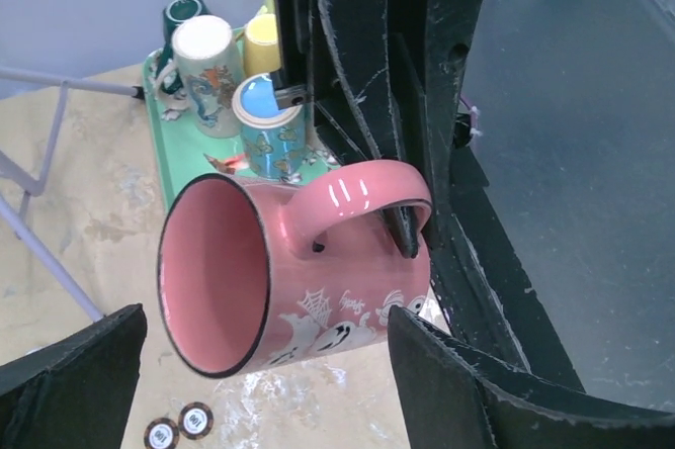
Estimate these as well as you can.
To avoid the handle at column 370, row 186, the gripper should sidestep left.
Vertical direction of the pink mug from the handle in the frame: down
